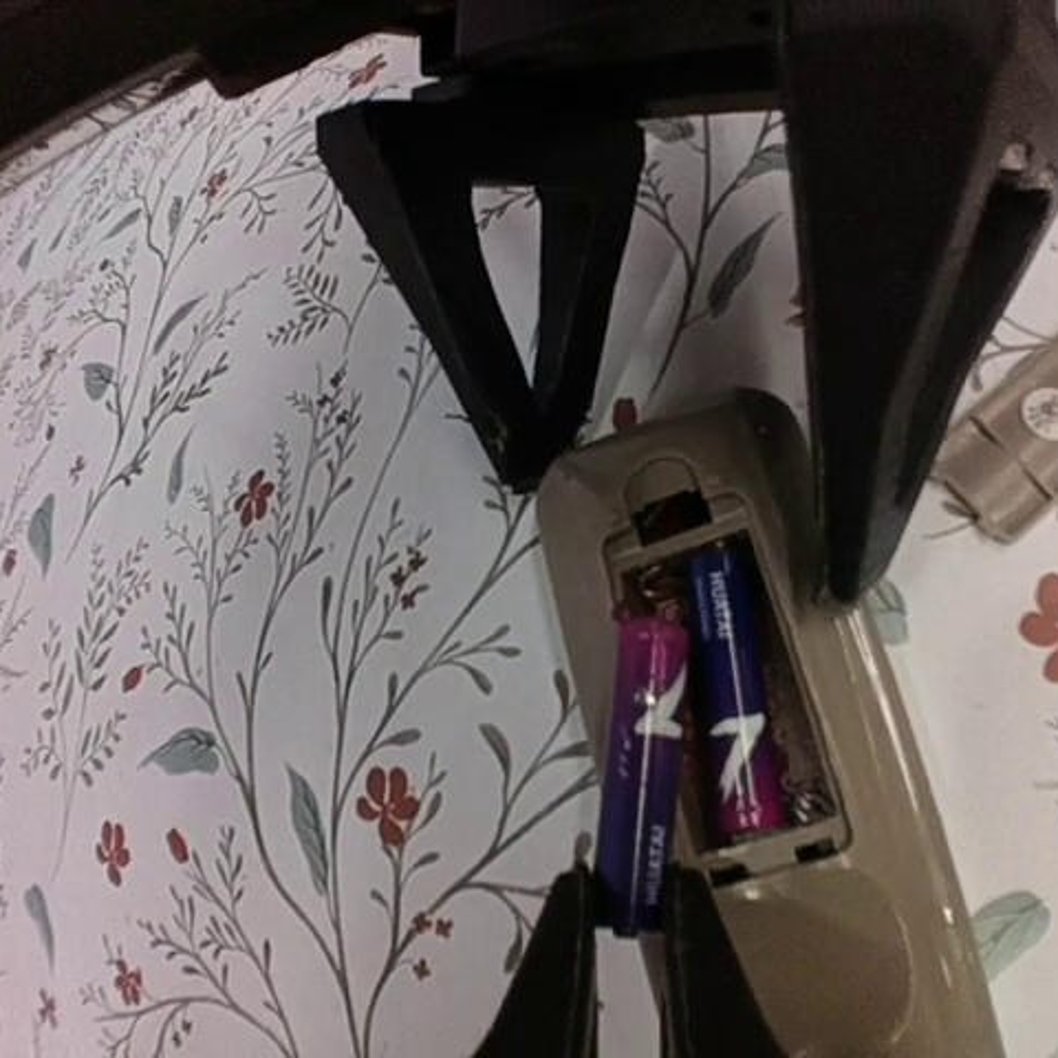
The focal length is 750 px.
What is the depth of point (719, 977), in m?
0.067
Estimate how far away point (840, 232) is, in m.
0.069
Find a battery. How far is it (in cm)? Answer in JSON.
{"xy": [746, 765], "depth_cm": 10.1}
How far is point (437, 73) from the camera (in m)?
0.116
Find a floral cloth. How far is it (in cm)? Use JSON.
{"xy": [261, 787], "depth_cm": 14.8}
